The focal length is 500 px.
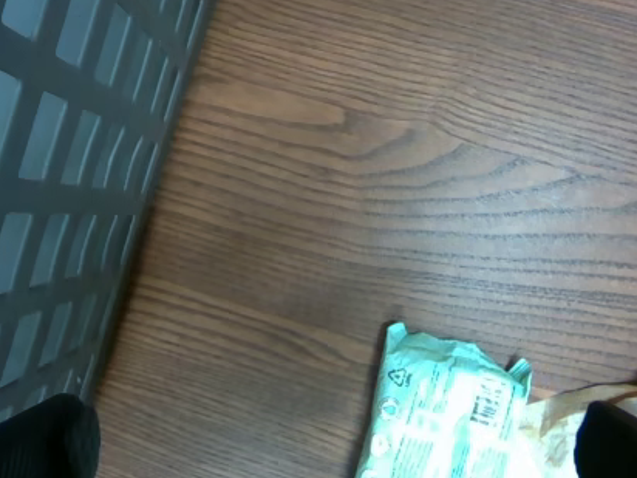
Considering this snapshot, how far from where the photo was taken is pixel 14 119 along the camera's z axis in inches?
6.05

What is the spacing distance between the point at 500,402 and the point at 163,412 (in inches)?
7.43

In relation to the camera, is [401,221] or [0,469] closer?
[0,469]

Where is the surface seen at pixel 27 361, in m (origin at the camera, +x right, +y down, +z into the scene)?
(-0.118, 0.049, 0.203)

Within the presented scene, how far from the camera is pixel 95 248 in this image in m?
0.236

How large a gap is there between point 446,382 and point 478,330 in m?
0.039

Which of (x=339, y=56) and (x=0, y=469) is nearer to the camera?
(x=0, y=469)

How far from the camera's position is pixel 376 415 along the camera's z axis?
0.848ft

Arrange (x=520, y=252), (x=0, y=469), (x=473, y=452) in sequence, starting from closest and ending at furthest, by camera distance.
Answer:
(x=0, y=469)
(x=473, y=452)
(x=520, y=252)

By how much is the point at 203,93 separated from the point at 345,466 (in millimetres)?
228

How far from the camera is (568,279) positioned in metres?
0.271

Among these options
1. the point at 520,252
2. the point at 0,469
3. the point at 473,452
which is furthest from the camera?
the point at 520,252

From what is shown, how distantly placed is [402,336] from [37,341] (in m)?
0.175

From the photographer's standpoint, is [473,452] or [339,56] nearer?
[473,452]

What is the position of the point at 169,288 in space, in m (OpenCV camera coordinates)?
(-0.086, 0.029, 0.292)

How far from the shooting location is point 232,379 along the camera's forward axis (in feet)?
0.948

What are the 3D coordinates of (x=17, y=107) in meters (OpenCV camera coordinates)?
(-0.091, -0.040, 0.154)

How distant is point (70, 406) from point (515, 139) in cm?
25.3

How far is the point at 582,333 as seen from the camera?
0.271m

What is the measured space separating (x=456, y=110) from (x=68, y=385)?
24.9 cm

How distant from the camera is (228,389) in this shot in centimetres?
28.9

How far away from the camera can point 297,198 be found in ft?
0.933

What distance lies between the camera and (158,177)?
11.32 inches
